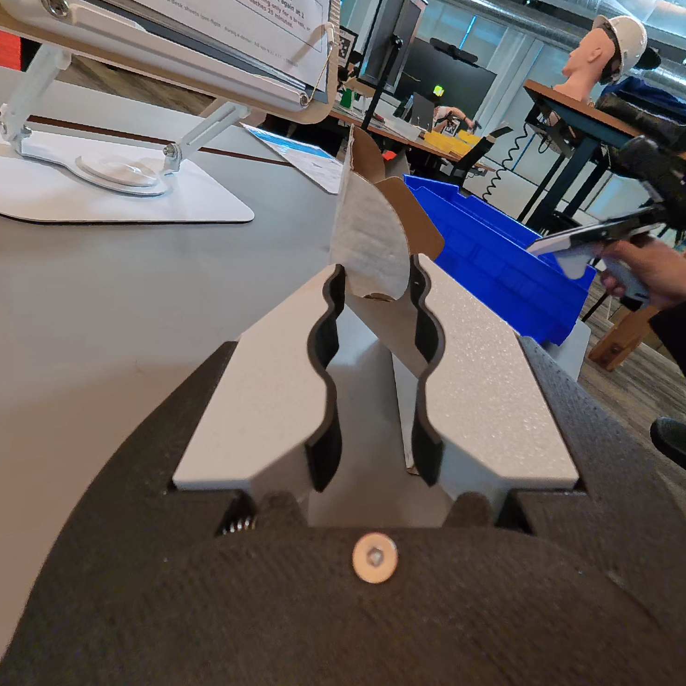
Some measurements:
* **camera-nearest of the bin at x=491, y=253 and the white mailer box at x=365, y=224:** white mailer box
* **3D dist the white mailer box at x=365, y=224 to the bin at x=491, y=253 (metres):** 0.38
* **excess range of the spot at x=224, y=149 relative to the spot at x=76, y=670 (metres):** 0.54
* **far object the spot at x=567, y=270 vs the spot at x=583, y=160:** spot at x=583, y=160
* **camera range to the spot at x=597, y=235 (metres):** 0.40
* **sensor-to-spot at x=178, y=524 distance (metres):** 0.06
